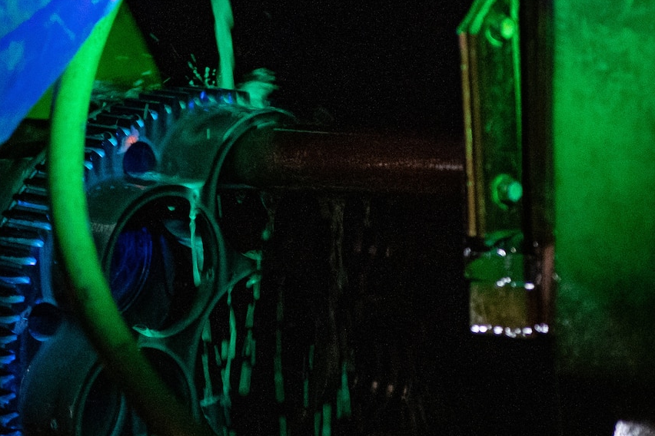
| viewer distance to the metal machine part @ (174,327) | 1.3 metres. |
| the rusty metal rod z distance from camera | 1.2 metres. |
